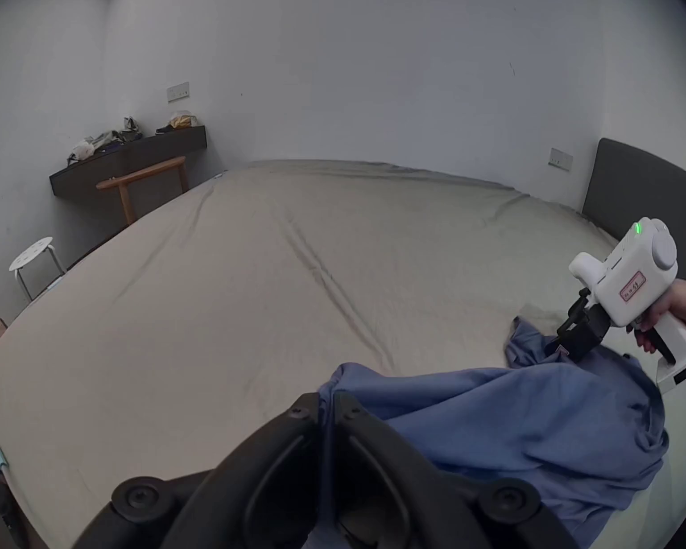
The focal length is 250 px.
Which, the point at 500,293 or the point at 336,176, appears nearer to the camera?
the point at 500,293

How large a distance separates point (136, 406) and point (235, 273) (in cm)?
25.2

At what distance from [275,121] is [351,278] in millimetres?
1146

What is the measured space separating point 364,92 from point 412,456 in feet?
4.341

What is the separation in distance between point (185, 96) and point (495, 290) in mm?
1713

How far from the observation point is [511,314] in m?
0.334

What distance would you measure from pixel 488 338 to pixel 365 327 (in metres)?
0.167

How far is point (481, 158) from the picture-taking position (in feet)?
3.587

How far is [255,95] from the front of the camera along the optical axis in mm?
1050

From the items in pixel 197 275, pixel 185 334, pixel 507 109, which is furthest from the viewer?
pixel 507 109

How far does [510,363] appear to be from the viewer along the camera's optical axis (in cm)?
25.8

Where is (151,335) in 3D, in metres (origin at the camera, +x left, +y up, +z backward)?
(0.249, -0.078, -0.262)

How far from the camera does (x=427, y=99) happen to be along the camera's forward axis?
0.983 m

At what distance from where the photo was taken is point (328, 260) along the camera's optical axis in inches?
16.84

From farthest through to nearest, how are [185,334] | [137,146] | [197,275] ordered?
[137,146] → [197,275] → [185,334]

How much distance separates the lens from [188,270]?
38.5 centimetres

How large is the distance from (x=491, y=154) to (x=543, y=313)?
42.74 inches

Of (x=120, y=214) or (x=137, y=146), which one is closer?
(x=137, y=146)

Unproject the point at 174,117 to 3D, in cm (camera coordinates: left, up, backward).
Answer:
(92.1, 90.0, -102.7)

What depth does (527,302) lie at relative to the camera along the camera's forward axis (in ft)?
1.180

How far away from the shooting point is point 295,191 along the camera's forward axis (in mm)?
750

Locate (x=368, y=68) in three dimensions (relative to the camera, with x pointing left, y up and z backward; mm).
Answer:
(-134, 968, -935)

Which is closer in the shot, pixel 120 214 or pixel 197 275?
pixel 197 275
